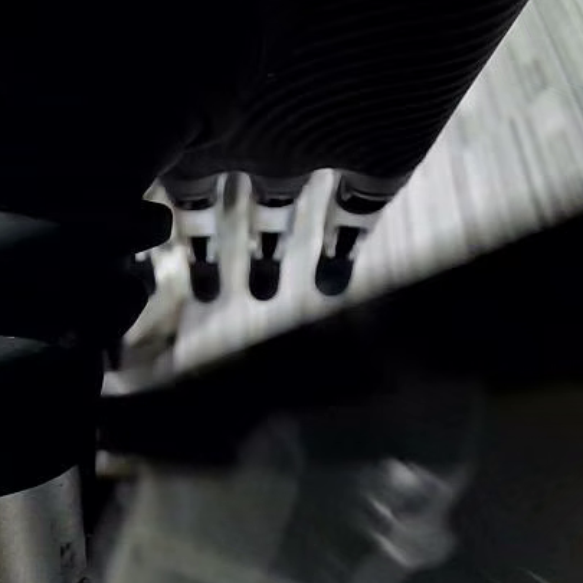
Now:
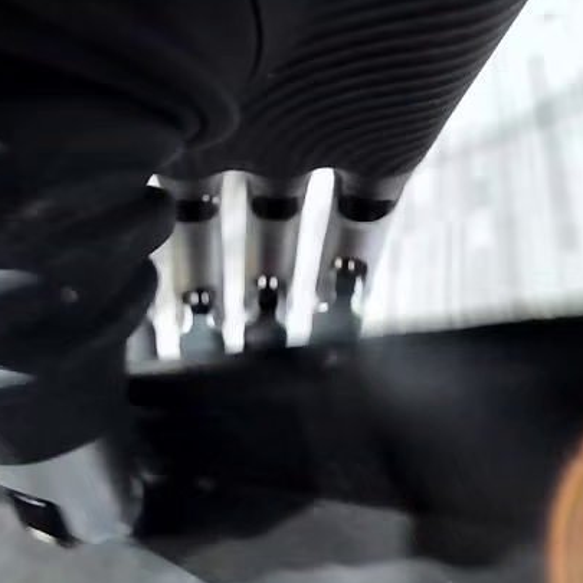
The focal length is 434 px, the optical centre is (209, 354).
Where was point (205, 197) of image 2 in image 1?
on the gripper
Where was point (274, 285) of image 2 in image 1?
moved
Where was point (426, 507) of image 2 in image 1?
moved
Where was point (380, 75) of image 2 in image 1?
on the gripper
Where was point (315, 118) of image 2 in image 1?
on the gripper
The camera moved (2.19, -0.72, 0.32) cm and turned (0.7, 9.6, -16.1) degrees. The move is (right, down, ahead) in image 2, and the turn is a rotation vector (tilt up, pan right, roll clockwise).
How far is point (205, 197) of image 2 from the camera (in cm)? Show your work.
Match in image 1: it moves with the camera, so can't triangulate
Depth by eye ≈ 10.6 cm
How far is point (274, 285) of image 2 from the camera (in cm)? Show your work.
Match in image 1: it moved, so can't triangulate
Depth by eye ≈ 15.8 cm
